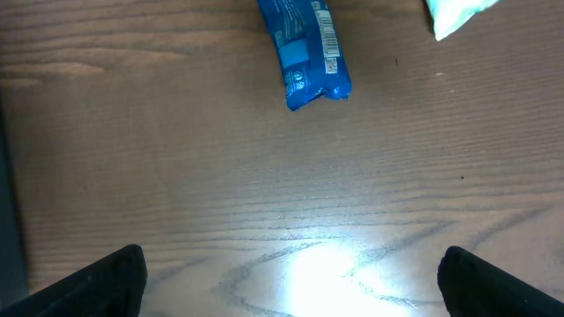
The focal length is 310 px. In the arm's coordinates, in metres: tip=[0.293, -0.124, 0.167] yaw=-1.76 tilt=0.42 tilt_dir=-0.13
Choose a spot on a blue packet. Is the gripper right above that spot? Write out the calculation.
Blue packet: pixel (294, 10)
Where the gripper would land: (294, 186)
Gap right in the image ~ 0.000 m
Gap up in the image ~ 0.138 m
Image right, in the arm's axes = (cos(yaw), sin(yaw)) = (cos(-1.76), sin(-1.76)) = (-0.188, -0.982)
Image up, in the arm's axes = (-sin(yaw), cos(yaw)) = (0.982, -0.188)
Move = gap right * image right + gap up * image up = 0.000 * (-0.188, -0.982) + 0.138 * (0.982, -0.188) = (0.136, -0.026) m
Goal = tip + move = (0.293, -0.124) + (0.136, -0.026) = (0.429, -0.150) m
Distance to move = sqrt(0.136**2 + (-0.026)**2) = 0.138 m
Lined up (within 0.02 m)? 0.138 >= 0.02, so no
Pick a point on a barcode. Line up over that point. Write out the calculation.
Barcode: pixel (324, 20)
Where the gripper would land: (294, 186)
Gap right in the image ~ 0.022 m
Gap up in the image ~ 0.131 m
Image right, in the arm's axes = (cos(yaw), sin(yaw)) = (cos(-1.76), sin(-1.76)) = (-0.188, -0.982)
Image up, in the arm's axes = (-sin(yaw), cos(yaw)) = (0.982, -0.188)
Move = gap right * image right + gap up * image up = 0.022 * (-0.188, -0.982) + 0.131 * (0.982, -0.188) = (0.125, -0.046) m
Goal = tip + move = (0.293, -0.124) + (0.125, -0.046) = (0.418, -0.170) m
Distance to move = sqrt(0.125**2 + (-0.046)**2) = 0.133 m
Lined up before the move (within 0.02 m)? 0.133 >= 0.02, so no
